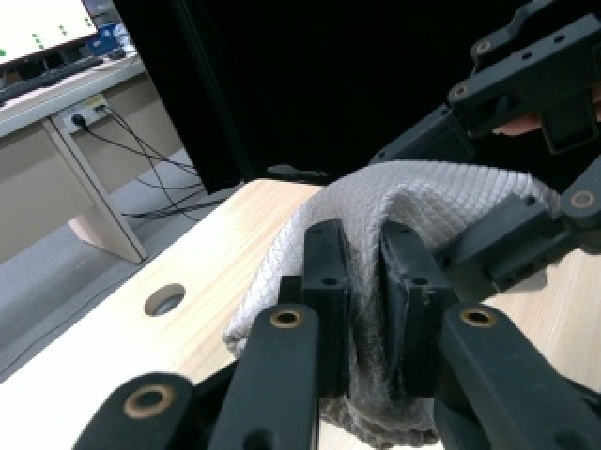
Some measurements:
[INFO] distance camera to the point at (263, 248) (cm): 50.4
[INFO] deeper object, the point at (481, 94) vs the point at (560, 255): point at (481, 94)
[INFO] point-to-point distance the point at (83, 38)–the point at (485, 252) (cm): 201.9
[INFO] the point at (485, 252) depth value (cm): 11.5
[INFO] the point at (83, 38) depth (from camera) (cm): 172.2
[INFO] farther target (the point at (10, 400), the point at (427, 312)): point at (10, 400)
